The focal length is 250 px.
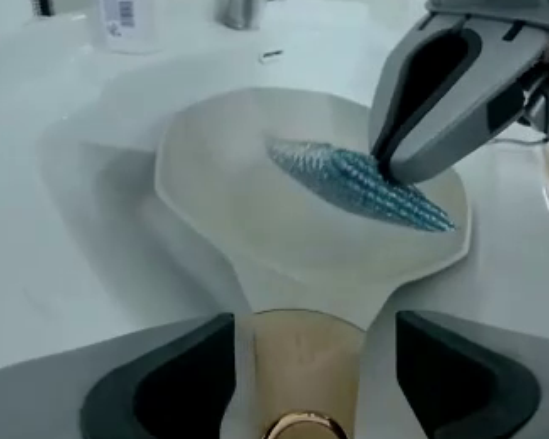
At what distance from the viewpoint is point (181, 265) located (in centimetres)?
21.1

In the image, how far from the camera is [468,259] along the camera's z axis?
6.76 inches

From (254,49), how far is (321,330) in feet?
1.107

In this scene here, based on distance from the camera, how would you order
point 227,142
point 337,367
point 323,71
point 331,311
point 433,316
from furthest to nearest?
point 323,71 → point 227,142 → point 331,311 → point 337,367 → point 433,316

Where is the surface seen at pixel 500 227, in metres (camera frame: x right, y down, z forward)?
(0.209, 0.013, 0.185)

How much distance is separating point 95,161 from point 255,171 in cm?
17.5

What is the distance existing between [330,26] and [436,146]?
0.486 metres

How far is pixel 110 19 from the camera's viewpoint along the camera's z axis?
0.193m

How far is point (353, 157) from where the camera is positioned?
0.366ft

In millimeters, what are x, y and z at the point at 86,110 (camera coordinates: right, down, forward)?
(-169, -91, 193)

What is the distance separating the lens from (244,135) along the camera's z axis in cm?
32.1

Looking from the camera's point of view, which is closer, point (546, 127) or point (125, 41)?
point (546, 127)

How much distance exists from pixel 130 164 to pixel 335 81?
0.374 metres

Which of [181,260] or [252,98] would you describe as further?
[252,98]

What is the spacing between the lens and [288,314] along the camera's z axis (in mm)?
119

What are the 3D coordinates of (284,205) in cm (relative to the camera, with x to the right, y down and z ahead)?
(1.1, -1.6, 29.1)

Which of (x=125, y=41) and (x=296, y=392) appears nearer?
(x=296, y=392)

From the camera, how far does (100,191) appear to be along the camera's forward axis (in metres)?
0.199

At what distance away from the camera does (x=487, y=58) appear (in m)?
0.078

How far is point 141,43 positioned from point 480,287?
377mm

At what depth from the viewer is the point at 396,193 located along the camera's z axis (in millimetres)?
121

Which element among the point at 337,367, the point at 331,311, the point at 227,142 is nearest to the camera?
the point at 337,367

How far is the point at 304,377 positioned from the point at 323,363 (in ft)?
0.035
